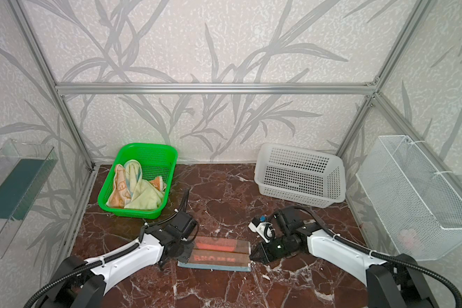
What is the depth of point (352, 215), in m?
1.075
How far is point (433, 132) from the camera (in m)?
0.766
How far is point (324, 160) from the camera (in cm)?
115.2
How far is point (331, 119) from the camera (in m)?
1.109
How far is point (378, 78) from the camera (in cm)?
93.7
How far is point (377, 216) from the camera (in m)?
0.817
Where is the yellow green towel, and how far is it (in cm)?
(144, 195), 103.8 cm
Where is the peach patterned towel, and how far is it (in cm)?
(120, 195), 103.4 cm
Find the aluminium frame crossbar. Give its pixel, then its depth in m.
(199, 88), 0.967 m
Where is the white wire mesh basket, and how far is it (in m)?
(417, 223), 0.787 m
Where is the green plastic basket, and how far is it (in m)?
(137, 184), 1.066 m
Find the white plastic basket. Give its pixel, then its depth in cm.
(316, 178), 117.5 cm
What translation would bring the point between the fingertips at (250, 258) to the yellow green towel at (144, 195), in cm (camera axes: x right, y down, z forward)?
-39.6, -20.7, 16.8
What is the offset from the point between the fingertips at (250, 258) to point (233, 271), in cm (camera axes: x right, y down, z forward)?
-5.2, 5.7, 3.5
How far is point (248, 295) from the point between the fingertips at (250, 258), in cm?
12.1
